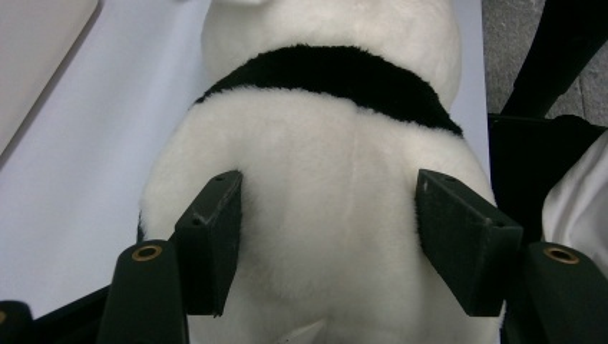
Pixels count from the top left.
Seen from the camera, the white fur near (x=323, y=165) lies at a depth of 0.087 metres.
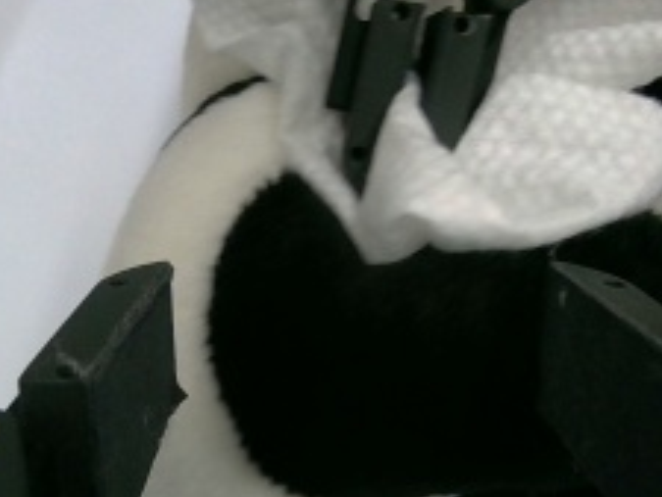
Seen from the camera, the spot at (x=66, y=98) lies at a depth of 0.304 metres.
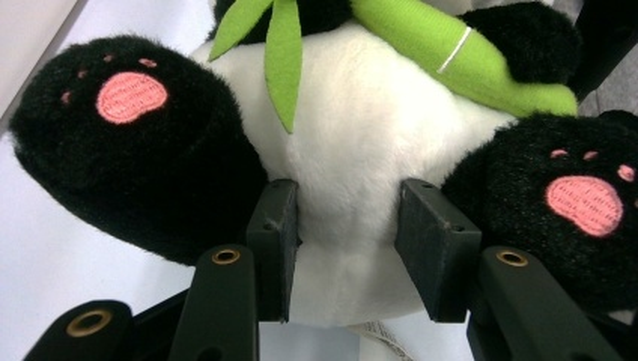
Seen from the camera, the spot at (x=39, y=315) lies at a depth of 0.182 metres.
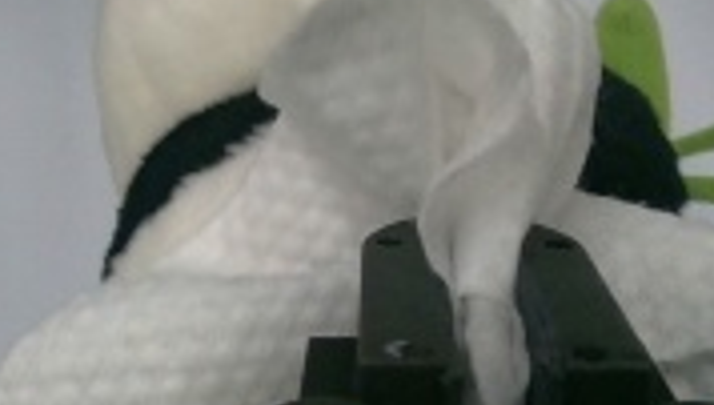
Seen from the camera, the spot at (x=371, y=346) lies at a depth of 0.078 metres.
